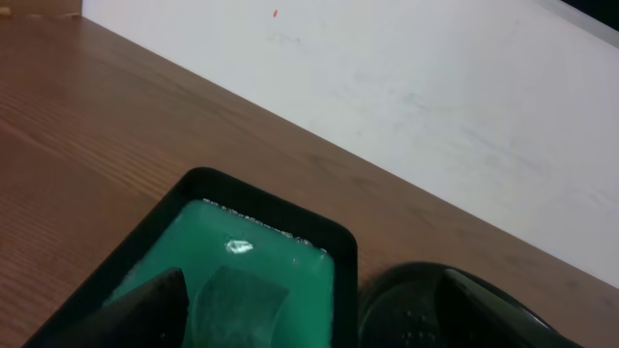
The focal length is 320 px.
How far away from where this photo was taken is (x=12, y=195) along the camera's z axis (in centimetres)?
25.5

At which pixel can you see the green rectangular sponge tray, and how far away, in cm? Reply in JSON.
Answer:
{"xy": [344, 256], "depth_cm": 33.3}

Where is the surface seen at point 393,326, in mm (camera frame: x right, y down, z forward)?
(81, 150, 308)

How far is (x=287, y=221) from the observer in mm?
343

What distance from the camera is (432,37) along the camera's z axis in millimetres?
505

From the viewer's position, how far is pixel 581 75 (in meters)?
0.491

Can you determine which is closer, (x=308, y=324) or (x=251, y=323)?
(x=251, y=323)

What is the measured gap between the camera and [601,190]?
56.8 cm

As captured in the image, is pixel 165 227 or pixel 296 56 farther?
pixel 296 56

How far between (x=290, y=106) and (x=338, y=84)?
0.102 meters

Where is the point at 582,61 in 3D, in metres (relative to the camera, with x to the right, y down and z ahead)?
(0.422, -0.175, 0.483)

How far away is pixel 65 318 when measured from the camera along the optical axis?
17.7 cm

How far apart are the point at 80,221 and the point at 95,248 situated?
0.106ft

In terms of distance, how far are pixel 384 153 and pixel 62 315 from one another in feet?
1.749

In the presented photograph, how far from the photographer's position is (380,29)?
1.688 ft

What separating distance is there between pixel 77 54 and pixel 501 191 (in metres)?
0.769

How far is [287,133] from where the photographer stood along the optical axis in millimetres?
569

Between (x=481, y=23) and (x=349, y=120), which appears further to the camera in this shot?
(x=349, y=120)
